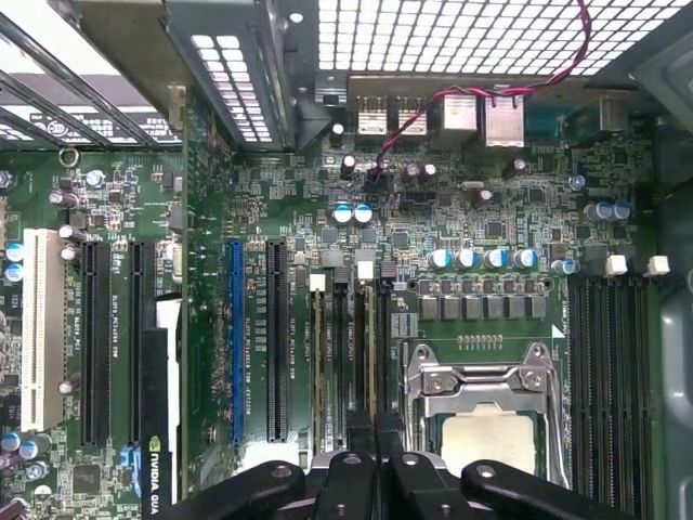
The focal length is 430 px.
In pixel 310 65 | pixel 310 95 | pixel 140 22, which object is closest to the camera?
pixel 140 22

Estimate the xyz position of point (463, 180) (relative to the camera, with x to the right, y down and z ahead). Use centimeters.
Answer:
(5.7, -4.1, 20.6)

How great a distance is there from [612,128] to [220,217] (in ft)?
0.561

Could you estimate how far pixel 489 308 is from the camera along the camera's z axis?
19.9cm

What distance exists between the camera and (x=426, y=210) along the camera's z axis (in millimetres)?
205

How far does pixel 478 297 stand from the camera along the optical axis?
0.663 feet

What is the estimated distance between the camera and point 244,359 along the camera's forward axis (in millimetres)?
198

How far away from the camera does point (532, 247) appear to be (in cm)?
20.7

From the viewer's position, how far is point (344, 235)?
202 millimetres

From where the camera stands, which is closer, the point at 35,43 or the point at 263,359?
the point at 35,43

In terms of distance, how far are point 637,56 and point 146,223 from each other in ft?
0.696

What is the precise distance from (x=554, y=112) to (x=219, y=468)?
212mm

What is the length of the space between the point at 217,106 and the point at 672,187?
0.205m

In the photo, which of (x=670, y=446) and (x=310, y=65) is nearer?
(x=310, y=65)

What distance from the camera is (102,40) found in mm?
107

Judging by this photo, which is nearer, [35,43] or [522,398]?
[35,43]

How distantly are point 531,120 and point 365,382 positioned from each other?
0.144 metres

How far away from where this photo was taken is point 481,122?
181 millimetres

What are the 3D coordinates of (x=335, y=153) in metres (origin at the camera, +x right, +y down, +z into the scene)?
(-0.004, -0.054, 0.203)

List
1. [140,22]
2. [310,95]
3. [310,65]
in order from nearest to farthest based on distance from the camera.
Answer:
1. [140,22]
2. [310,65]
3. [310,95]

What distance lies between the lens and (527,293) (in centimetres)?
20.5

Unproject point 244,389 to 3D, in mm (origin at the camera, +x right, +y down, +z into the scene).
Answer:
(-46, 57, 197)

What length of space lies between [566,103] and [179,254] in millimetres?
178
